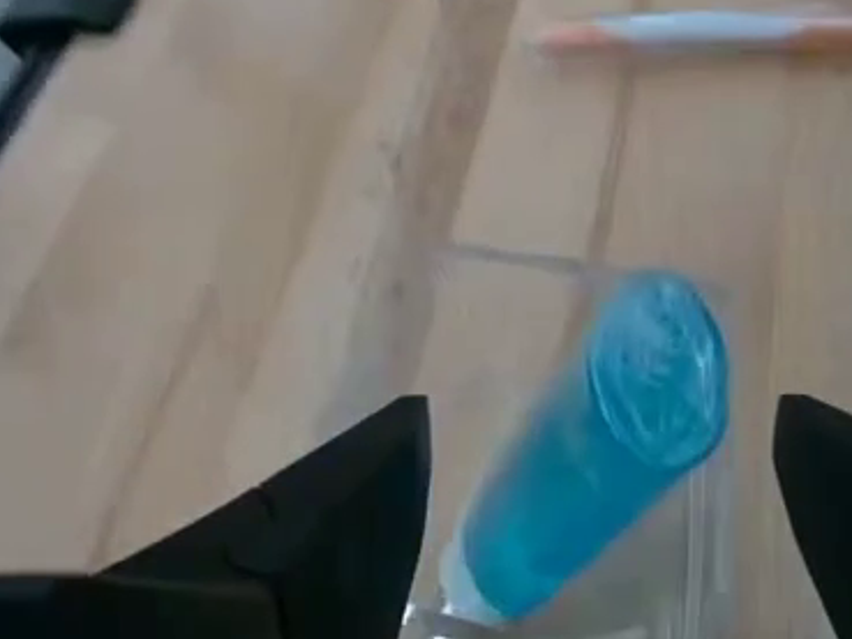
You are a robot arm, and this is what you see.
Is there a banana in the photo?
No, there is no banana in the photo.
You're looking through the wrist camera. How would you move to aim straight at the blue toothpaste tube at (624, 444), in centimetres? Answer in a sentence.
0.3 cm to the right and 0.2 cm down should do it.
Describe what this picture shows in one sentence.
A shiny blue tube-like object with a whitish end lies on a clear plastic surface on a wooden table, between two black gripper fingers, with a blurry orange-and-white stick-like object near the top.
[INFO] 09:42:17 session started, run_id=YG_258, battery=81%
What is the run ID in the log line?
YG_258
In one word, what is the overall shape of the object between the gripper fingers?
Cylindrical
